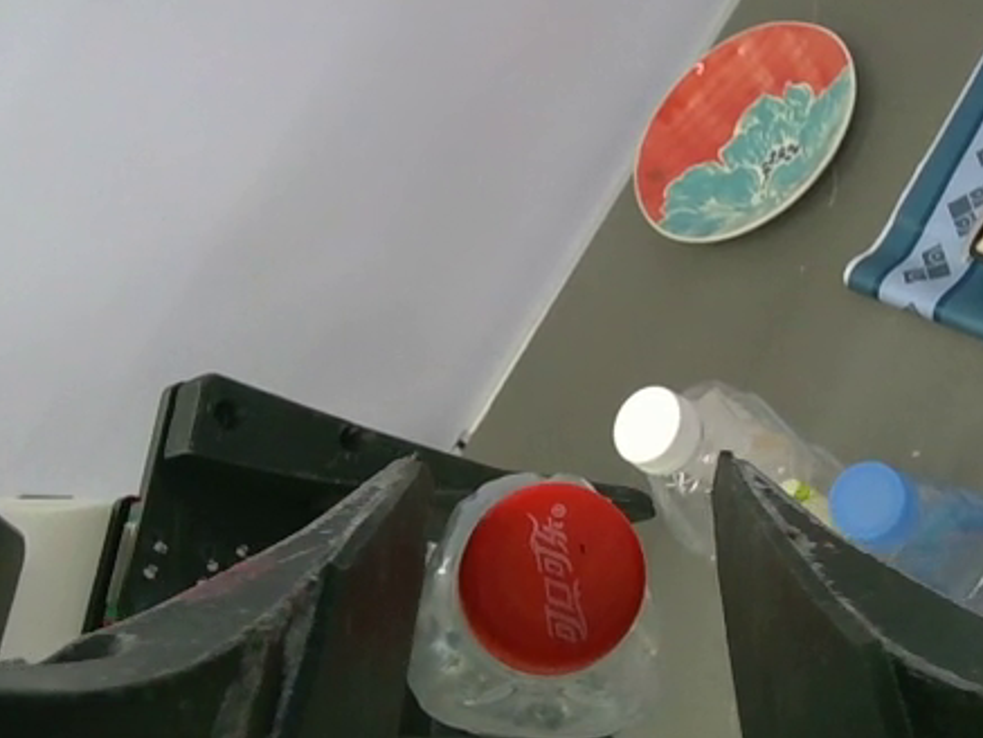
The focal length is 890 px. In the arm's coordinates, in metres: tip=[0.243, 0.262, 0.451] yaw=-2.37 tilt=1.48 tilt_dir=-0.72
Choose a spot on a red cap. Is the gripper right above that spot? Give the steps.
Red cap: at (552, 570)
Spot straight below the gripper: (571, 473)
Gap right in the image ≈ -0.003 m
Gap up in the image ≈ -0.016 m
Image right, in the arm's axes = (cos(yaw), sin(yaw)) = (cos(-2.37), sin(-2.37)) = (-0.717, -0.697)
Image up, in the arm's axes = (-sin(yaw), cos(yaw)) = (0.697, -0.717)
Move = gap right × image right + gap up × image up = -0.003 × (-0.717, -0.697) + (-0.016) × (0.697, -0.717) = (-0.009, 0.014) m
Goal = tip + move = (0.243, 0.262) + (-0.009, 0.014) = (0.234, 0.276) m
Length of the move = √((-0.009)² + 0.014²) = 0.017 m
Lined up (within 0.02 m)? 0.017 < 0.02, so yes
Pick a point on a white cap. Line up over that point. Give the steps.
White cap: at (655, 426)
Spot straight below the gripper: (571, 473)
Gap right in the image ≈ -0.118 m (measured in the arm's xy plane; from this camera angle, the point appears right of the landing spot)
Gap up in the image ≈ 0.136 m
Image right, in the arm's axes = (cos(yaw), sin(yaw)) = (cos(-2.37), sin(-2.37)) = (-0.717, -0.697)
Image up, in the arm's axes = (-sin(yaw), cos(yaw)) = (0.697, -0.717)
Move = gap right × image right + gap up × image up = -0.118 × (-0.717, -0.697) + 0.136 × (0.697, -0.717) = (0.179, -0.015) m
Goal = tip + move = (0.243, 0.262) + (0.179, -0.015) = (0.422, 0.247) m
Length of the move = √(0.179² + (-0.015)²) = 0.180 m
Lined up to begin with (within 0.02 m)? 0.180 ≥ 0.02, so no
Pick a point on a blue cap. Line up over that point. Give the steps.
Blue cap: at (871, 498)
Spot straight below the gripper: (571, 473)
Gap right in the image ≈ -0.024 m (measured in the arm's xy plane; from this camera angle, the point appears right of the landing spot)
Gap up in the image ≈ 0.076 m (measured in the arm's xy plane; from this camera angle, the point appears below the landing spot)
Image right, in the arm's axes = (cos(yaw), sin(yaw)) = (cos(-2.37), sin(-2.37)) = (-0.717, -0.697)
Image up, in the arm's axes = (-sin(yaw), cos(yaw)) = (0.697, -0.717)
Move = gap right × image right + gap up × image up = -0.024 × (-0.717, -0.697) + 0.076 × (0.697, -0.717) = (0.070, -0.038) m
Goal = tip + move = (0.243, 0.262) + (0.070, -0.038) = (0.313, 0.224) m
Length of the move = √(0.070² + (-0.038)²) = 0.080 m
Lined up to begin with (within 0.02 m)? 0.080 ≥ 0.02, so no
